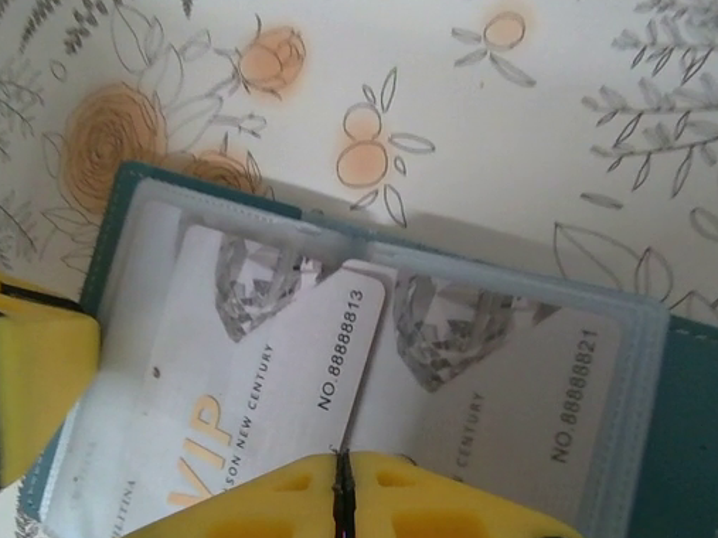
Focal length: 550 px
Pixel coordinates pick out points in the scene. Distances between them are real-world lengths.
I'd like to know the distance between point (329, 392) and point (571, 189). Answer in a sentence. The segment joining point (329, 392) and point (571, 189) has a length of 6.5 cm.
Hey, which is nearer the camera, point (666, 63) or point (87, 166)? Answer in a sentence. Between point (87, 166) and point (666, 63), the nearer to the camera turns out to be point (666, 63).
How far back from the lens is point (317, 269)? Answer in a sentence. Point (317, 269) sits 11.7 cm from the camera.
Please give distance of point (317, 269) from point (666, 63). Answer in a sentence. The straight-line distance between point (317, 269) and point (666, 63) is 8.0 cm.
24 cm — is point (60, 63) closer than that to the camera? yes
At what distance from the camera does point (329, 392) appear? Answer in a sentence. Point (329, 392) sits 11.3 cm from the camera.
